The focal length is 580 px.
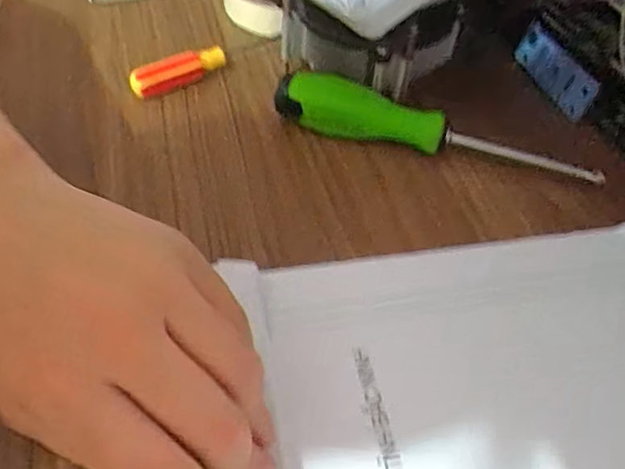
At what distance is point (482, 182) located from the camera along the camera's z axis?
0.303m

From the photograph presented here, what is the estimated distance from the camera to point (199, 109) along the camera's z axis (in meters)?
0.341

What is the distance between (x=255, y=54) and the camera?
37.1cm

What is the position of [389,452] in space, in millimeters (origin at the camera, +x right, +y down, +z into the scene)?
(28, 79, 208)

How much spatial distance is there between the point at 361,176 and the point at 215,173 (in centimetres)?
7.8

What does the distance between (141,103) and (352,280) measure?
17.2 centimetres

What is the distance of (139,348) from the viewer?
161mm

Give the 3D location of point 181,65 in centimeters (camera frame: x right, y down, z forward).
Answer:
(-7.7, -9.9, 33.8)

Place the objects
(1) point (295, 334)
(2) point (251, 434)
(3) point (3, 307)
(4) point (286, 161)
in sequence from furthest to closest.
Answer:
(4) point (286, 161)
(1) point (295, 334)
(2) point (251, 434)
(3) point (3, 307)

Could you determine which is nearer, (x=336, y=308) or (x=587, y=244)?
(x=336, y=308)

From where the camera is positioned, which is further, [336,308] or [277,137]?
[277,137]

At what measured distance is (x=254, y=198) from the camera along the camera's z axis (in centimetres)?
29.7

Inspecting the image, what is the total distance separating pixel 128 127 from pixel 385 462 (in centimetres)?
22.1

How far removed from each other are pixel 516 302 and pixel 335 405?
0.099 metres

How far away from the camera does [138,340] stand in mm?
161

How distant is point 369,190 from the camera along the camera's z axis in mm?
303

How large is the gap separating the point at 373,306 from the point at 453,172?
0.097m

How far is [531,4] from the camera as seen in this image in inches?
13.58

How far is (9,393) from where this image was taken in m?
0.164

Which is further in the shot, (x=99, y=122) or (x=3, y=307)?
(x=99, y=122)

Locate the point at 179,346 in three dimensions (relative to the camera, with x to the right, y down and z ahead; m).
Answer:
(-0.038, 0.032, 0.166)

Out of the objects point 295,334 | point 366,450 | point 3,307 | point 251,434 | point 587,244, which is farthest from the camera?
point 587,244
